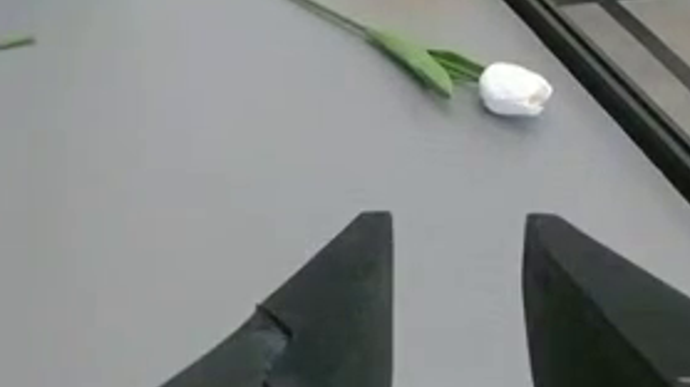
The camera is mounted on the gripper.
i need the depth for the spot at (552, 259)
A rough figure will do.
0.09 meters
Give me the range from the camera to the spot at (266, 199). A rough figure will do.
0.44 meters
what is distance of the spot at (18, 135) to the camera
A rough figure will do.
0.47 meters
I'd like to know which is nearer the camera: the spot at (202, 291) or the spot at (299, 281).
the spot at (299, 281)
What's the depth to the spot at (8, 217)? A rough figure will do.
0.42 meters
